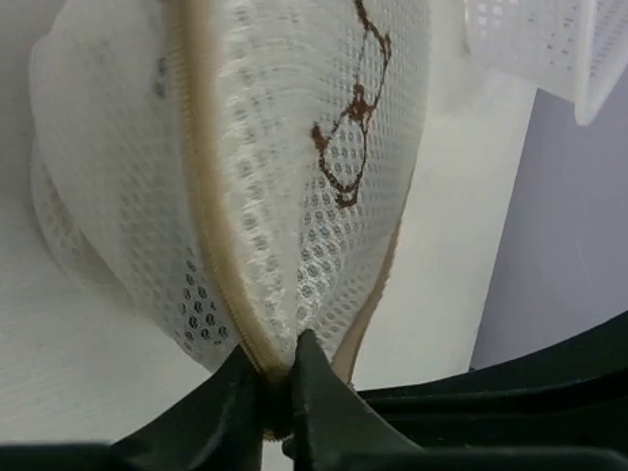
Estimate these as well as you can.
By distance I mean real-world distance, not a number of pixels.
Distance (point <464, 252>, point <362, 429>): 500 millimetres.
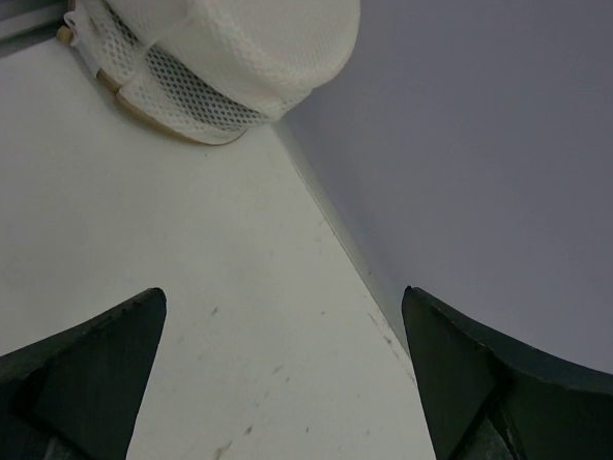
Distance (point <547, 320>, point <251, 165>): 347 millimetres.
